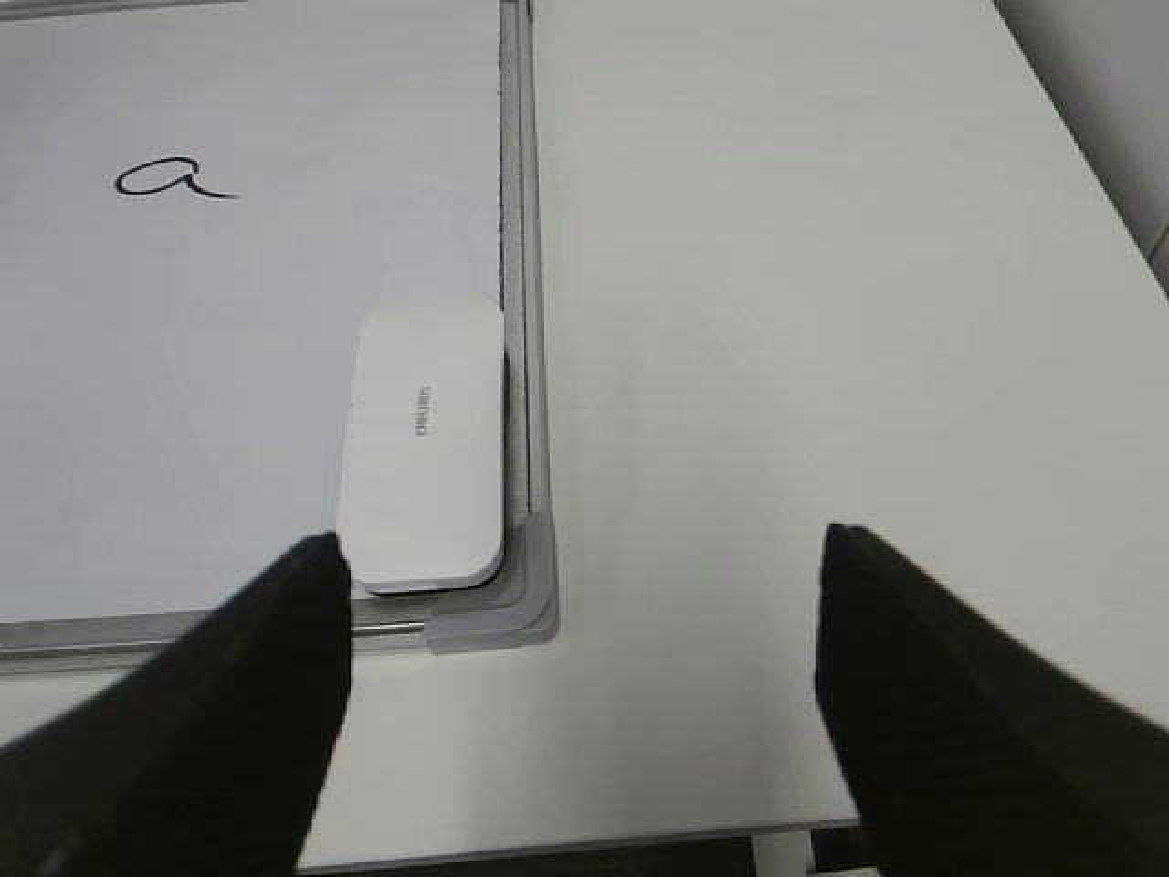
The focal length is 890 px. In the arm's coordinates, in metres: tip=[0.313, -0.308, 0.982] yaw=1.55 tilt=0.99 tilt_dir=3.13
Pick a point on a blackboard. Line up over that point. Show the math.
Blackboard: pixel (525, 274)
Going straight down, the gripper lands at: (588, 820)
Error right in the picture ≈ -0.024 m
Error up in the picture ≈ 0.243 m
Picture right, in the arm's axes = (cos(yaw), sin(yaw)) = (cos(1.55), sin(1.55)) = (0.021, 1.000)
Picture up, in the arm's axes = (-sin(yaw), cos(yaw)) = (-1.000, 0.021)
Move = error right * picture right + error up * picture up = -0.024 * (0.021, 1.000) + 0.243 * (-1.000, 0.021) = (-0.244, -0.019) m
Goal = tip + move = (0.313, -0.308) + (-0.244, -0.019) = (0.069, -0.327) m
Length of the move = sqrt((-0.244)^2 + (-0.019)^2) = 0.245 m
Lined up before the move (within 0.02 m)? 0.245 >= 0.02, so no
